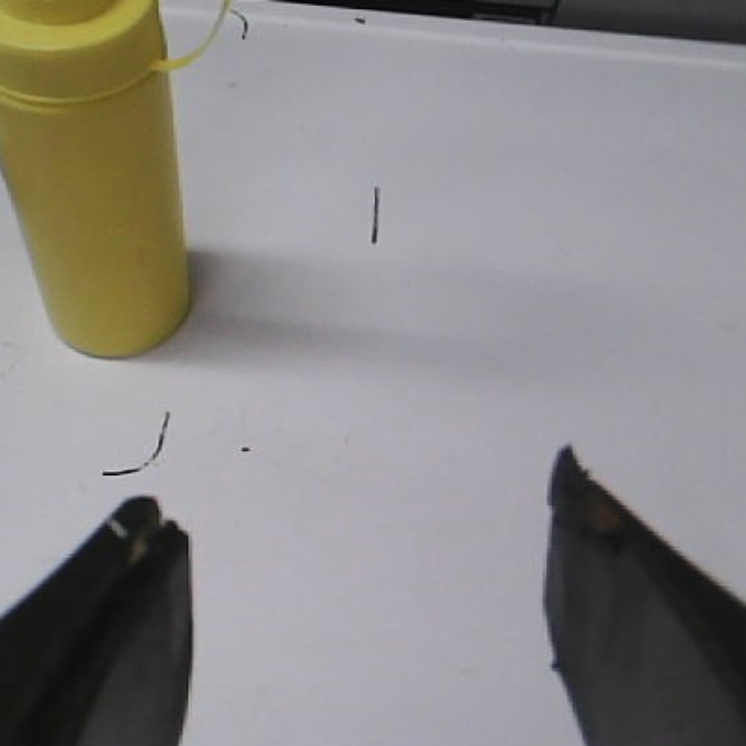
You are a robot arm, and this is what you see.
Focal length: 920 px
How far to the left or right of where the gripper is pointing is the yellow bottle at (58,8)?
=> Left 8.8 centimeters.
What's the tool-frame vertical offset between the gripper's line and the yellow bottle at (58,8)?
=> Up 5.7 centimeters.
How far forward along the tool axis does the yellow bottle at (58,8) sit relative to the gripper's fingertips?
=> Approximately 18.5 centimeters.
